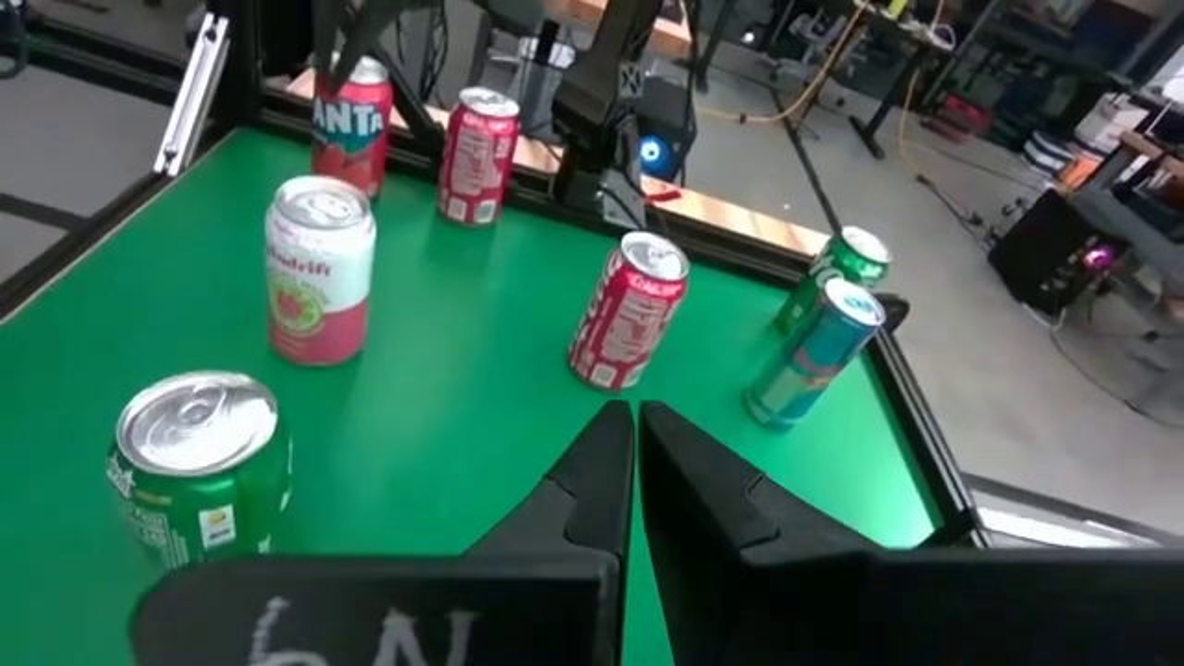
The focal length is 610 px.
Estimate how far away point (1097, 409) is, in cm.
246.7
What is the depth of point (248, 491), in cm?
24.4
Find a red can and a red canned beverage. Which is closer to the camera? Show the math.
Red can: pixel (352, 113), depth ≈ 51.4 cm
Red canned beverage: pixel (642, 283), depth ≈ 43.1 cm
Depths: 43.1 < 51.4
Answer: red canned beverage
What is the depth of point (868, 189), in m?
3.545
